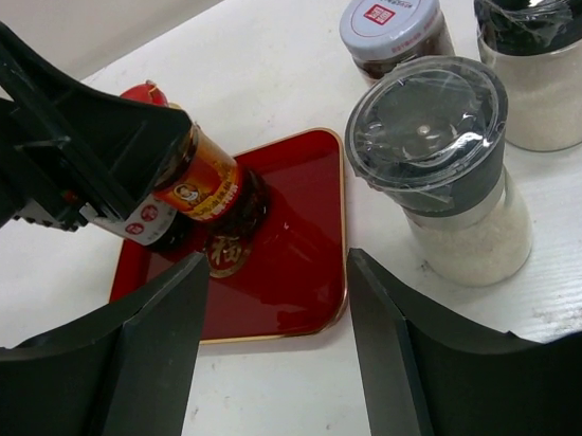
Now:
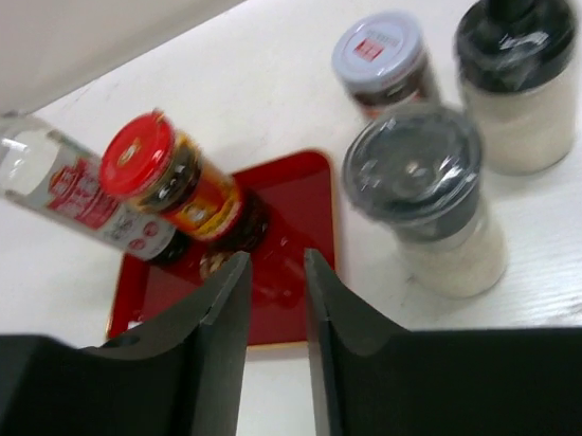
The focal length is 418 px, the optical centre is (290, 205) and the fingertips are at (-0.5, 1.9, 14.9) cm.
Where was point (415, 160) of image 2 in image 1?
[428, 119]
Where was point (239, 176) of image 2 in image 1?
[241, 158]
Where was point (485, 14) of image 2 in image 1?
out of view
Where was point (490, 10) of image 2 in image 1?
out of view
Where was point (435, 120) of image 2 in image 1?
[452, 72]
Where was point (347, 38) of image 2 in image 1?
[357, 3]
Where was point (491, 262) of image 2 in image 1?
[515, 244]
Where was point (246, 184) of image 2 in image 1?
[247, 166]
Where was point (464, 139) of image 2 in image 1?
[484, 93]
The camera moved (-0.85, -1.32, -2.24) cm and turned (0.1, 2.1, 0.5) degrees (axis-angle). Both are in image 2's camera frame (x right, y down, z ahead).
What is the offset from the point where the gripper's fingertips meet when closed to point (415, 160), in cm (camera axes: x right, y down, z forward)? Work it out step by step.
In image 1: (428, 119)
Lens distortion: small
Corrected for the turn = (428, 119) rotated by (-0.1, -2.1, -0.5) degrees = (410, 120)
Parallax in y = 120 - 160 = -40 px
Pixels from centre = 120 - 205 = -85 px
Depth = (focal length * move down - pixels from centre * move ahead) / parallax = (418 * (-1.32) - (-85) * (-2.24)) / (-40) = (-551.76 - 190.4) / (-40) = -742.16 / (-40) = 18.6 cm
Right of the camera = (x - centre x) * depth / focal length = (415 - 290) * 18.6 / 418 = 5.6 cm
Down from the camera = (y - centre y) * depth / focal length = (160 - 205) * 18.6 / 418 = -2.0 cm
Offset = (right, down, depth) - fingertips = (5.6, -2.0, 18.6) - (-0.5, 1.9, 14.9) = (6.1, -3.9, 3.7) cm
Between the fingers? no
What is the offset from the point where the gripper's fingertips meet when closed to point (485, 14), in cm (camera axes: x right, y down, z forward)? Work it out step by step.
In image 1: out of view, so can't triangulate
Depth by eye: about 21.4 cm
Right of the camera: about 10.1 cm
Down from the camera: about -10.0 cm
Offset = (right, down, depth) - fingertips = (10.1, -10.0, 21.4) - (-0.5, 1.9, 14.9) = (10.6, -11.9, 6.5) cm
Between the fingers? no
